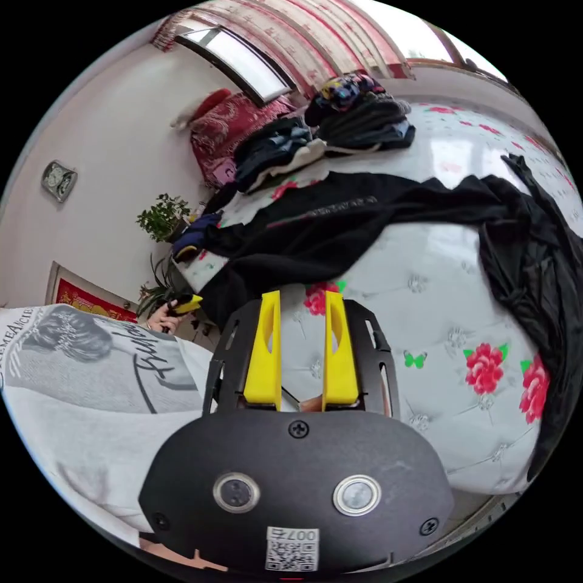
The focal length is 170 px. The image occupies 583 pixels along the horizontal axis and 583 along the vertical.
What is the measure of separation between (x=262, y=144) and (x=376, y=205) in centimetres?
66.8

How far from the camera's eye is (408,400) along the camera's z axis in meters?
0.203

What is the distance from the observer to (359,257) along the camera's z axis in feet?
1.161

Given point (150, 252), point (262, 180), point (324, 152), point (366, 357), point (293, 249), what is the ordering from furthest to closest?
point (150, 252) > point (262, 180) > point (324, 152) > point (293, 249) > point (366, 357)

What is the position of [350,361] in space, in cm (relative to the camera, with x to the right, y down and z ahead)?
(2.6, 2.8, 7.1)

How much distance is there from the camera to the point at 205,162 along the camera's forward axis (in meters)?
1.260

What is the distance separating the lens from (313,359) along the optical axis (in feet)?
1.033

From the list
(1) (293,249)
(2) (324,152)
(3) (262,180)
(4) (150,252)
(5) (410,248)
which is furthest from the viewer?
(4) (150,252)

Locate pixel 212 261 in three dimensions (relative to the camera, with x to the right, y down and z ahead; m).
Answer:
(-0.392, -0.175, 0.767)

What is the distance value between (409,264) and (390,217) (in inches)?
5.10

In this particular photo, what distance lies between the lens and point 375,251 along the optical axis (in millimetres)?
340

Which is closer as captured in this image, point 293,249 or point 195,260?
point 293,249

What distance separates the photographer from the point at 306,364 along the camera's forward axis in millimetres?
317

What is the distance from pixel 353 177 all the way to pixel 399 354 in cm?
53.6

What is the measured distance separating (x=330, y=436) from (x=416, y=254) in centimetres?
36.9

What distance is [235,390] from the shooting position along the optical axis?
60 millimetres

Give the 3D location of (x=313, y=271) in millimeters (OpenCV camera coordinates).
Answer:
(46, -57, 371)

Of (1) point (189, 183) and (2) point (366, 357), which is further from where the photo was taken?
(1) point (189, 183)

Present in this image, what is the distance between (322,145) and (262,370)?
986 mm

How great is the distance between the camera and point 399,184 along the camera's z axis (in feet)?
1.176

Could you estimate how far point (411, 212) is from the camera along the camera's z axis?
315 mm

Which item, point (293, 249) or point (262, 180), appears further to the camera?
point (262, 180)

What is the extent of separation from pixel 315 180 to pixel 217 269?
56.3cm
